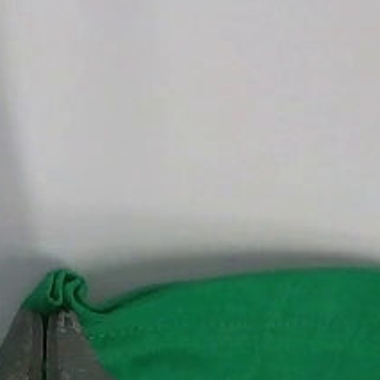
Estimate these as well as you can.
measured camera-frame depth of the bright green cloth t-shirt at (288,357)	17.9 cm.
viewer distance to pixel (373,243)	18.9 cm.
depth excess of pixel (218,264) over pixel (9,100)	3.1 cm.
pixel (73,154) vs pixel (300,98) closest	Pixel (73,154).
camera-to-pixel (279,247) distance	17.5 cm.
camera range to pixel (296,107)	17.0 cm.
